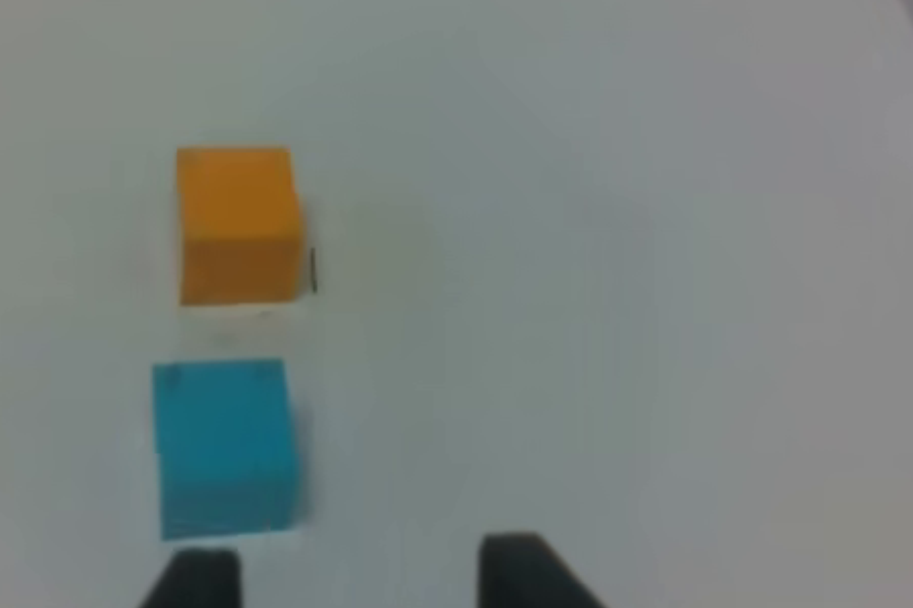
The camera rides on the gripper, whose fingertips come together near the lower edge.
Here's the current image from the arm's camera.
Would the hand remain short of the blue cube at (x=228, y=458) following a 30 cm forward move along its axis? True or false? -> False.
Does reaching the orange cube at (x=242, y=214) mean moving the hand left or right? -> Left.
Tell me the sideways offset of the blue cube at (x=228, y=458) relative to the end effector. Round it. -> Left: 2 cm.
